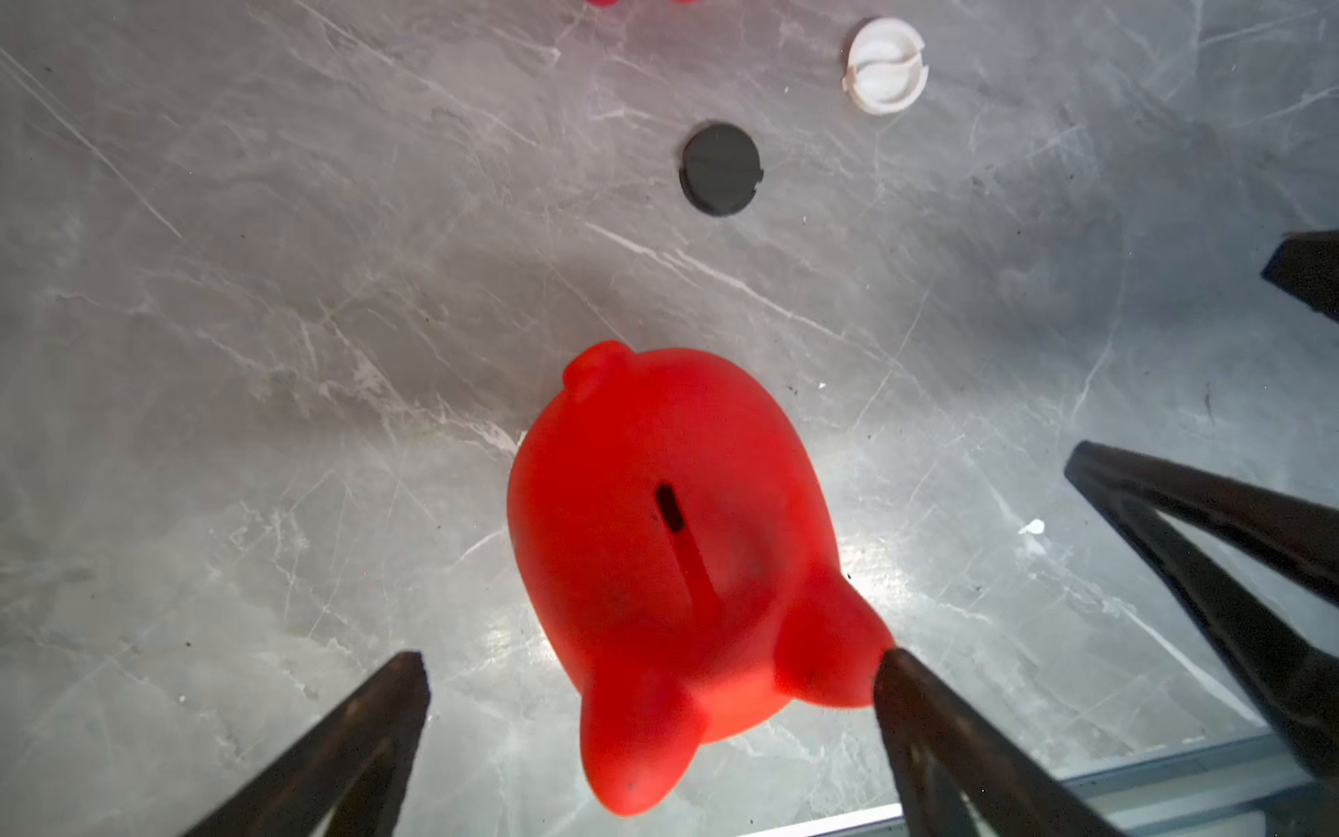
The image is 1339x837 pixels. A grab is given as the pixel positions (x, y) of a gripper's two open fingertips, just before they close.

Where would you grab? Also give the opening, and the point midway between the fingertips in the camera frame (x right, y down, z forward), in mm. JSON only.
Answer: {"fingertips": [[664, 135], [775, 210]], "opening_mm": 57, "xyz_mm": [28, -97, 204]}

